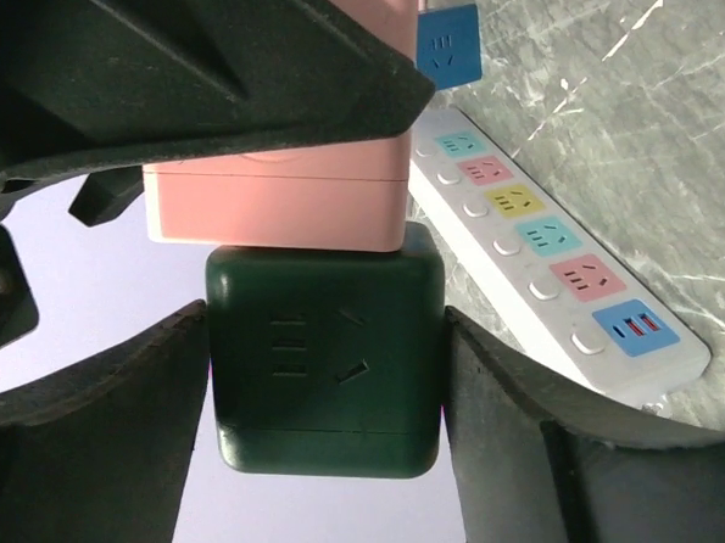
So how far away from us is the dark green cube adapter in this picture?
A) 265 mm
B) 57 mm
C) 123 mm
C
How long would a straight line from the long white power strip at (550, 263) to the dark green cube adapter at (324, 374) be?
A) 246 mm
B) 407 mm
A
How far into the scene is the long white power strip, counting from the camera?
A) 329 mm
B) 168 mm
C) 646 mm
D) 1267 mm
A
